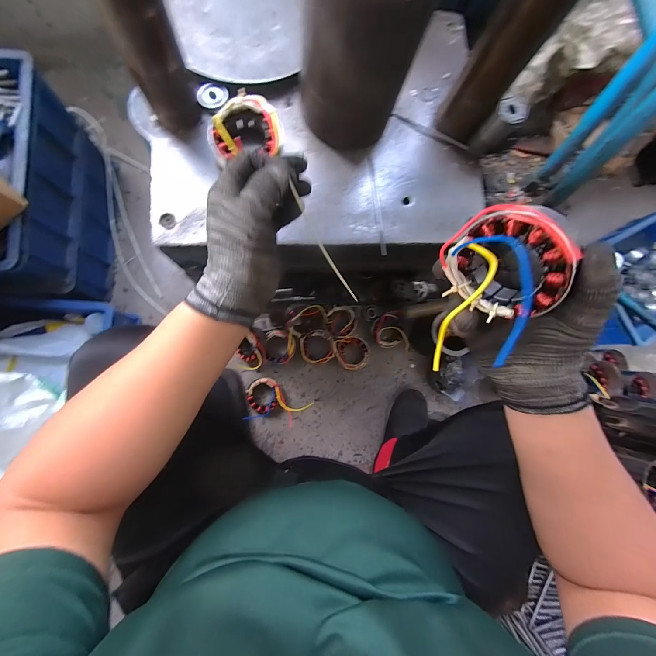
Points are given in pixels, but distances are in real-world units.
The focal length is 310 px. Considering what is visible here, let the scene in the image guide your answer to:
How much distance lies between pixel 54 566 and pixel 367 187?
49.6cm

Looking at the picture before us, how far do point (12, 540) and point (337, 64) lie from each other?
50.7cm

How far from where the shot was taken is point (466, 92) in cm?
39.5

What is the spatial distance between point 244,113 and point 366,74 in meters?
0.166

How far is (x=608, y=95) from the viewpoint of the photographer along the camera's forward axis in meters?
0.404

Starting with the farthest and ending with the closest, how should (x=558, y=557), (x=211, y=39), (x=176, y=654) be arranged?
(x=211, y=39) > (x=558, y=557) > (x=176, y=654)

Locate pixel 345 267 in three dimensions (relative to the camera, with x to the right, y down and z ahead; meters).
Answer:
(0.038, -0.129, 0.658)

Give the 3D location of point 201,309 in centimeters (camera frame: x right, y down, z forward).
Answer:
(-10.8, -1.5, 26.1)

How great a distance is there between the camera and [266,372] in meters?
0.821

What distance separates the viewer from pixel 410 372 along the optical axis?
0.861 metres

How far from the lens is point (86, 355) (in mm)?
346

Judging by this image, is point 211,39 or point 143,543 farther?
point 211,39

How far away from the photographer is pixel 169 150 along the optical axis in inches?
16.31

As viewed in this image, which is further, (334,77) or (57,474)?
(334,77)

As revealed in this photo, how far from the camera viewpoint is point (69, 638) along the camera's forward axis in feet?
0.638

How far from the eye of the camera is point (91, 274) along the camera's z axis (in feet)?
2.340

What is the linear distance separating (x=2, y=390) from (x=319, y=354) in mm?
565

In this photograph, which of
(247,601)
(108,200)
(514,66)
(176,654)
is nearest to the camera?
(176,654)

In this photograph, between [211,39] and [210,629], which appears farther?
[211,39]

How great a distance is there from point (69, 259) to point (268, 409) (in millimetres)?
543

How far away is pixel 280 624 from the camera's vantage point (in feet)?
0.767

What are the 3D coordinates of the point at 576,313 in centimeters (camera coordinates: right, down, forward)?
(18.8, -1.1, 23.2)

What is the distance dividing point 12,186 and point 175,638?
0.703 meters
